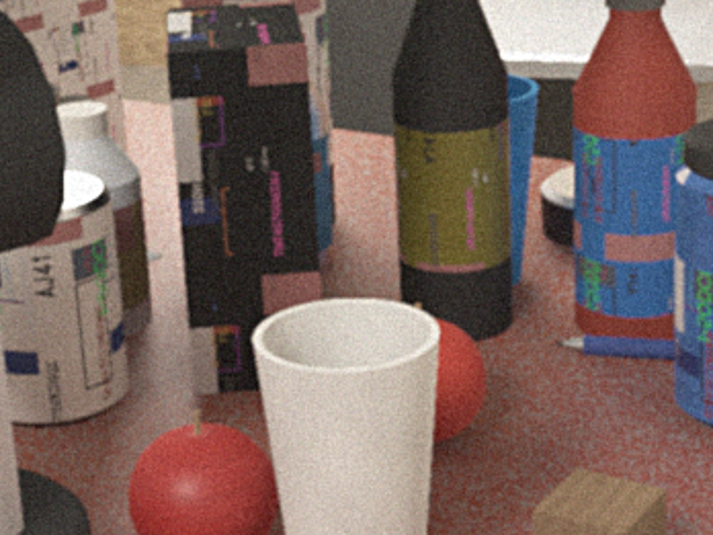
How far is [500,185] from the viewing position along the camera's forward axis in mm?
918

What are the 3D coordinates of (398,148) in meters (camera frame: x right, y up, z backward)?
(0.022, 0.062, -0.918)

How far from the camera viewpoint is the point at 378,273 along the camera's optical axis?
1.036m

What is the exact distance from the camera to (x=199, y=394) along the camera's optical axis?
0.889 meters

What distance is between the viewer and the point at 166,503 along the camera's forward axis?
0.702 m

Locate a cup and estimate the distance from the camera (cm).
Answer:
(351, 456), 64.7 cm

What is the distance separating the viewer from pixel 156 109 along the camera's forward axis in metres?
1.391

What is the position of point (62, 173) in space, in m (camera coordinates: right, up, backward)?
(-0.107, 0.034, -0.640)

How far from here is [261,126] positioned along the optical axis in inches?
33.18

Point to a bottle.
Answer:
(451, 134)

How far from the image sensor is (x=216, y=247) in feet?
2.828

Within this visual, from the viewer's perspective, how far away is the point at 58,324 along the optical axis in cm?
84.0
